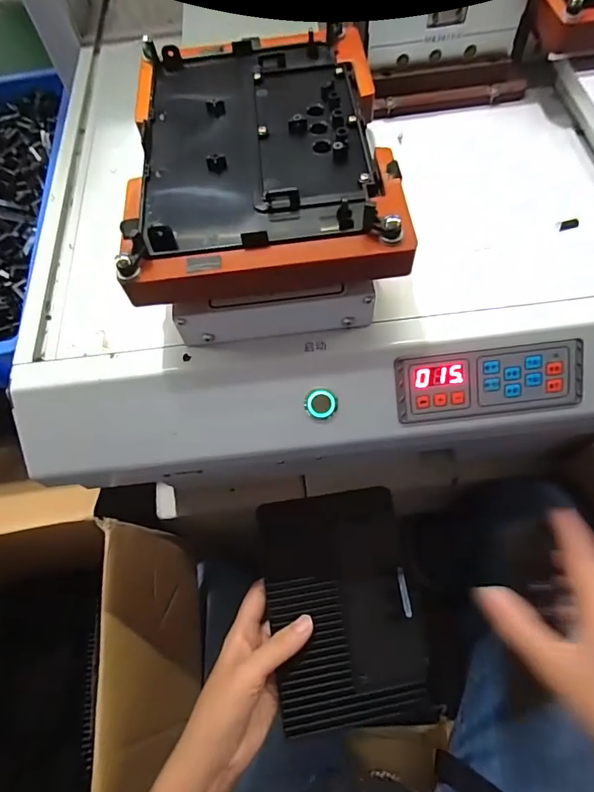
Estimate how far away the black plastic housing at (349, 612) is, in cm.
40.9
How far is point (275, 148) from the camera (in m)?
0.281
